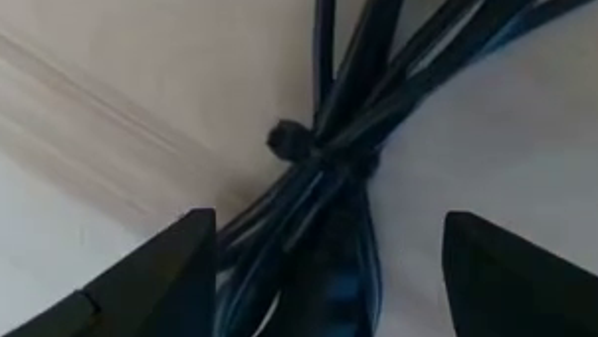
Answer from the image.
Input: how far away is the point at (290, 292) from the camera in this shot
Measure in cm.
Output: about 12.6 cm
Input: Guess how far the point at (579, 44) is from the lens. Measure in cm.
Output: about 11.1 cm
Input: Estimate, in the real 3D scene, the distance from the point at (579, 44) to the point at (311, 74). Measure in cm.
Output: about 4.7 cm
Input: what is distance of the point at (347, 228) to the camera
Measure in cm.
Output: about 12.3 cm
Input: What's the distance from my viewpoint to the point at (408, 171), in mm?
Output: about 125 mm
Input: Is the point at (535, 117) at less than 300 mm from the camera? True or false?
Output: true
